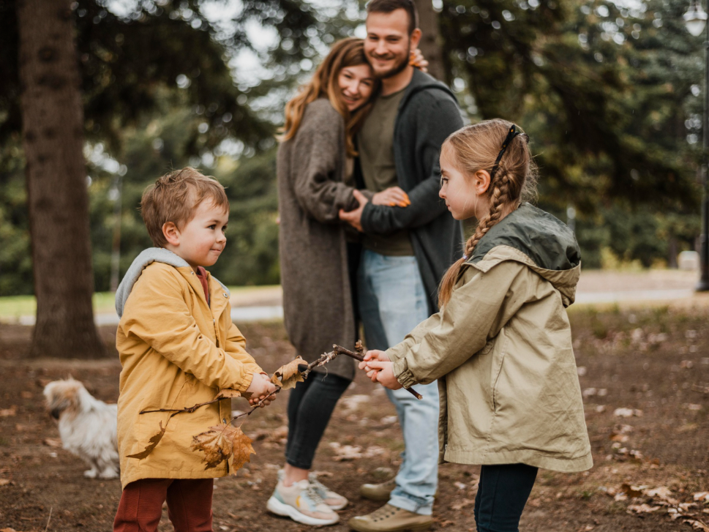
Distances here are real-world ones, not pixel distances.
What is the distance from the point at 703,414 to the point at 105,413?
4.13 m

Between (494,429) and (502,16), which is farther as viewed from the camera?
(502,16)

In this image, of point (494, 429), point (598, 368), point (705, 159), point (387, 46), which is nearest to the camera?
point (494, 429)

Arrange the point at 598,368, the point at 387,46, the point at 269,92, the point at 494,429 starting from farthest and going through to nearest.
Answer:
the point at 269,92 → the point at 598,368 → the point at 387,46 → the point at 494,429

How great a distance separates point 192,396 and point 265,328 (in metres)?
9.13

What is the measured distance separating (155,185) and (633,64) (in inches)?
1343

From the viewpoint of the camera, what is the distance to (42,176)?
7.14 metres

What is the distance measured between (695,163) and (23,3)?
340 inches

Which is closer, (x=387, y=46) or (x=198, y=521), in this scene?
(x=198, y=521)

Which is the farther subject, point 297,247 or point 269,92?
point 269,92

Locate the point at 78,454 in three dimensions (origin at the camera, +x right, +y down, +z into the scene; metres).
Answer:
(-1.54, 1.05, 3.83)

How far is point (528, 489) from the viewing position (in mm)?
2187

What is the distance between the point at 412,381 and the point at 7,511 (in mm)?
2202

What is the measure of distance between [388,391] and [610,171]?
8.98 metres

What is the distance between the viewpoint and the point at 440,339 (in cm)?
218

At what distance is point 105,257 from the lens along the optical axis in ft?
114

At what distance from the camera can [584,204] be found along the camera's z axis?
11.9 metres

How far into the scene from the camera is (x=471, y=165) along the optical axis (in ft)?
7.57

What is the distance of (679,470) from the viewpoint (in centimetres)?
384

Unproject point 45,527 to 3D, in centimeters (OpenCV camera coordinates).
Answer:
(-139, 118, 308)

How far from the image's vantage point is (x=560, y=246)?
2155mm

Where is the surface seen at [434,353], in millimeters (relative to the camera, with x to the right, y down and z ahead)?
(257, 278, 2193)

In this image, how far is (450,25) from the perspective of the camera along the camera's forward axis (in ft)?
33.9
